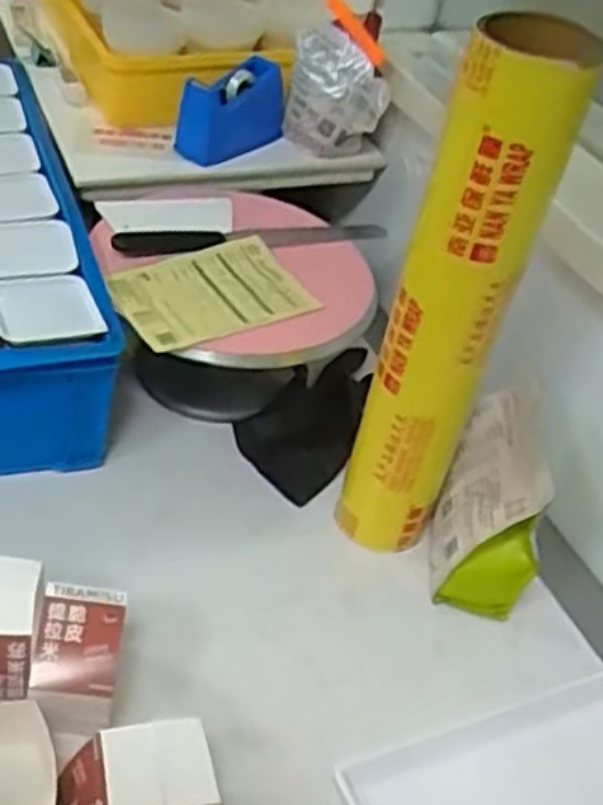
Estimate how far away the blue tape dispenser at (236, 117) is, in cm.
109.4
